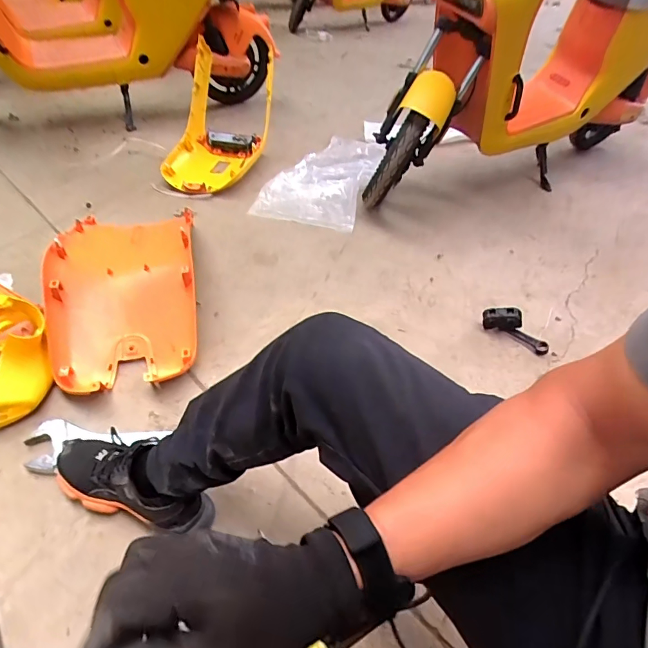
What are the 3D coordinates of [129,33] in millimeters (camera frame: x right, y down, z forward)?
(-833, -1244, 1835)

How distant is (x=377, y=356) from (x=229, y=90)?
2.207 m

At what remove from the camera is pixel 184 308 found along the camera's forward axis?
933 millimetres

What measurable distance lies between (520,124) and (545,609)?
1.459m

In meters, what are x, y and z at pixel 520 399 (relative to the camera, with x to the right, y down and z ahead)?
(0.146, 0.056, 0.318)

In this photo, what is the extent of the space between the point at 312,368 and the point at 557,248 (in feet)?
3.976

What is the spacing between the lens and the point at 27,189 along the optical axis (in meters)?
1.448

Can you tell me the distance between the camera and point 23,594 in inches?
23.75

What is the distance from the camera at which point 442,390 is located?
402 millimetres

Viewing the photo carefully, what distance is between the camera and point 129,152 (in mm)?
1704

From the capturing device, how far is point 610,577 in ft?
1.047

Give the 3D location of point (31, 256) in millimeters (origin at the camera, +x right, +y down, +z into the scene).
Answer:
(-759, -177, 1115)

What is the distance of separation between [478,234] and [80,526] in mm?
1224

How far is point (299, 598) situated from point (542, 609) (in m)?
0.254

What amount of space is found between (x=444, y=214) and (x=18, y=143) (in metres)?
1.668

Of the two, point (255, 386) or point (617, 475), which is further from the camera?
point (255, 386)

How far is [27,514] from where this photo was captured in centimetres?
68.0

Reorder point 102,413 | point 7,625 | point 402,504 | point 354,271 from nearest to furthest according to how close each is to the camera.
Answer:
point 402,504
point 7,625
point 102,413
point 354,271

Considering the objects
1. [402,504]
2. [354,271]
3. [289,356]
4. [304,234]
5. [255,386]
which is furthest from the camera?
[304,234]

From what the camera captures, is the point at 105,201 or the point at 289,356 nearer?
the point at 289,356

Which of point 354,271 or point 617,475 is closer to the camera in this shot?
point 617,475

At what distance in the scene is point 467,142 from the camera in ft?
6.315

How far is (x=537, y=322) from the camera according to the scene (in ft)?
3.582
